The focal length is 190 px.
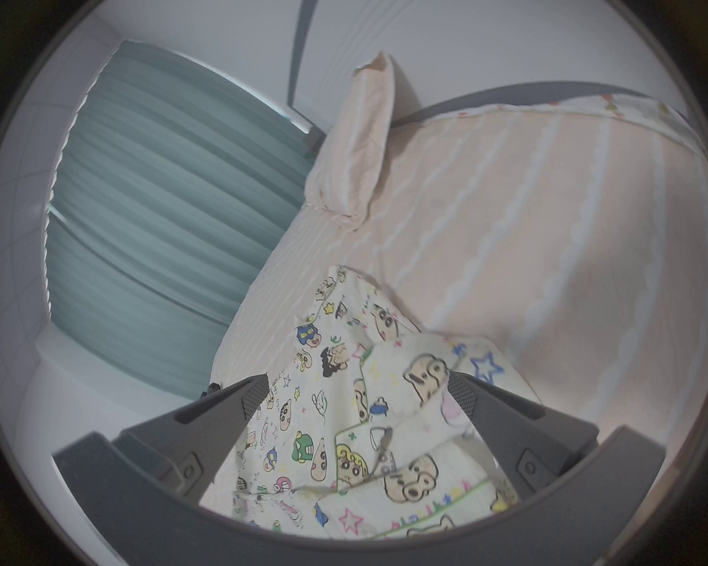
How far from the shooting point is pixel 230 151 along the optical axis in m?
1.063

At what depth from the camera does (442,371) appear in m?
0.137

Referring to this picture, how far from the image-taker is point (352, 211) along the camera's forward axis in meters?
0.419

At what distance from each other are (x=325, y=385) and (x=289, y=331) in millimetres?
220

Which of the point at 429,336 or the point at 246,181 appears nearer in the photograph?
the point at 429,336

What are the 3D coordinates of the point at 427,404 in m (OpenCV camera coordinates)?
(0.064, 0.104, 0.141)

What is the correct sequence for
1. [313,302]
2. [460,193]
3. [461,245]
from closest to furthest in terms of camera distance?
[461,245], [460,193], [313,302]

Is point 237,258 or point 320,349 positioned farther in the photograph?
point 237,258

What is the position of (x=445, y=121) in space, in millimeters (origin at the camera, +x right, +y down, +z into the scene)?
(208, -367, 325)

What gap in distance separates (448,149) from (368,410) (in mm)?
417

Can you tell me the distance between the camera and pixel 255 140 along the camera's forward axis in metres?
1.098

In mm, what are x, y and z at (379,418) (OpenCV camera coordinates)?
(24, 125, 152)

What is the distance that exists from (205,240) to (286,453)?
1.597 m

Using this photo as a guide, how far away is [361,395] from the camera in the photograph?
0.179 m

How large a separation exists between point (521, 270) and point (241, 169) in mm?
1640

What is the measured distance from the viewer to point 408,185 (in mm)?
329

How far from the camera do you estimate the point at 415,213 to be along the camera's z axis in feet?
0.914

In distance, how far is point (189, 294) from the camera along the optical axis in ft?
4.438

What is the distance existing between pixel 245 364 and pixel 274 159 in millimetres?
1389

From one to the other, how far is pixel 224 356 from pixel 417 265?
4.200 feet

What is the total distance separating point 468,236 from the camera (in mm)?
192

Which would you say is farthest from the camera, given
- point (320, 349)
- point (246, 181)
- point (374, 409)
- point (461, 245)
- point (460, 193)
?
point (246, 181)
